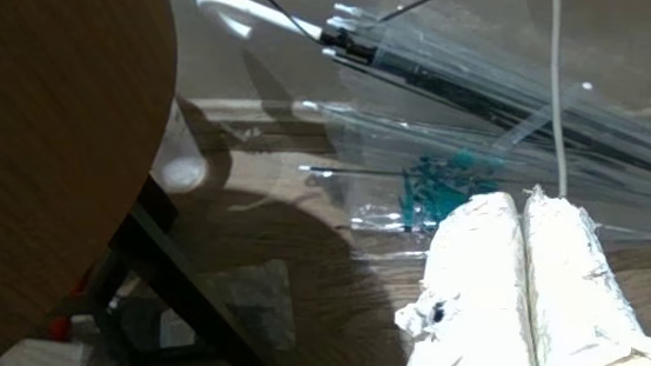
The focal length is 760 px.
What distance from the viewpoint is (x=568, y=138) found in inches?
27.42

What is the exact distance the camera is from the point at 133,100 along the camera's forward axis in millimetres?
379

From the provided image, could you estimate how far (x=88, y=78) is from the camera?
34.7 cm

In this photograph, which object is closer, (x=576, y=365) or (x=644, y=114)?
(x=576, y=365)

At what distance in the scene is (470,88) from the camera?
704 mm

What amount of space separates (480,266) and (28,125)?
10.48 inches

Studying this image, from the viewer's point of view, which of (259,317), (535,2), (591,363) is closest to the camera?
(591,363)

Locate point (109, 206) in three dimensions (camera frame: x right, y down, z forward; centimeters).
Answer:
(-9.7, 1.2, 37.3)

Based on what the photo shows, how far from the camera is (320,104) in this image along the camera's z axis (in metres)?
0.86

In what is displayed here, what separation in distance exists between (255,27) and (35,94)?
468 millimetres

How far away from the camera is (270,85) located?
875mm

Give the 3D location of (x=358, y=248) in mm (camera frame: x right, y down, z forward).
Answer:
(40, 75, 853)

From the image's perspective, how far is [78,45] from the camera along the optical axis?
339mm

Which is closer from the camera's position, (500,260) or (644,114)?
(500,260)

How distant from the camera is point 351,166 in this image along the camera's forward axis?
793mm

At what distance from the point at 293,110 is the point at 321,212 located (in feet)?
0.40

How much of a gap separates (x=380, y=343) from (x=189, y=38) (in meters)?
0.37

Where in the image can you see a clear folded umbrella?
(543,121)
